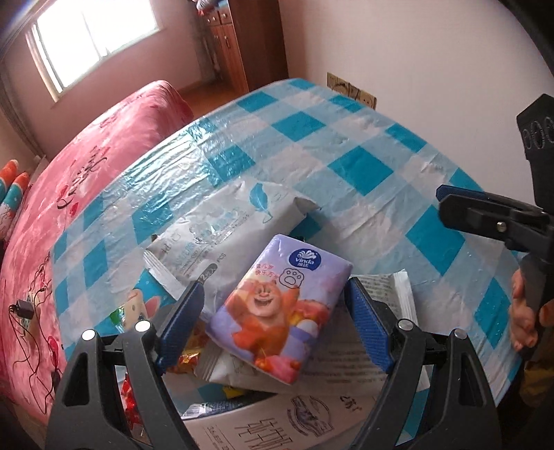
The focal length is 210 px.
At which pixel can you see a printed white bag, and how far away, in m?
(349, 363), 0.097 m

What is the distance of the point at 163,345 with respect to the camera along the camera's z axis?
6.4 cm

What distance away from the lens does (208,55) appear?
1595mm

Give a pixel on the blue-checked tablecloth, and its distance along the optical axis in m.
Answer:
(349, 166), 0.219 m

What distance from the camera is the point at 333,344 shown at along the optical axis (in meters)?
0.105

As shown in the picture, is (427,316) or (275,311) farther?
(427,316)

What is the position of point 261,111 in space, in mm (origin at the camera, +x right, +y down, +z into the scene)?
(-19, -182, 302)

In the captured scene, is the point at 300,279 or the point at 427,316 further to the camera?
the point at 427,316

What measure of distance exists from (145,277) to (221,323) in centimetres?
9.5

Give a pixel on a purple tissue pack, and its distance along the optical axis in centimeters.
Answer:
(277,308), 9.8 centimeters

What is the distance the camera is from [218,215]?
0.168 metres

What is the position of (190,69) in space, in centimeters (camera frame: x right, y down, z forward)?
(-88.7, -168.0, 169.0)

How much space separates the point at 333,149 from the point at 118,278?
296 mm

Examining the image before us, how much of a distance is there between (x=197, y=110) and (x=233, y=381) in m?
1.940

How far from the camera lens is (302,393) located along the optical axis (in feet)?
0.308

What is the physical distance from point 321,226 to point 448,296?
14.0cm

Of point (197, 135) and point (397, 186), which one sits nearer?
point (397, 186)

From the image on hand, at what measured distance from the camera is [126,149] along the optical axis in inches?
20.10

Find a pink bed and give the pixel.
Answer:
[87,179]

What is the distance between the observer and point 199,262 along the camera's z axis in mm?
142

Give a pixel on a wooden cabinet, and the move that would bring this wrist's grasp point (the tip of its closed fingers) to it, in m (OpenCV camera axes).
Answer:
[235,45], offset (-0.240, -1.177, 0.832)

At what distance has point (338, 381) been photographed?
9.2 centimetres

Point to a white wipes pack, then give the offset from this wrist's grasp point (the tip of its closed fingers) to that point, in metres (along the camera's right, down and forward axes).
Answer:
(225, 225), offset (-0.036, -0.035, 0.029)
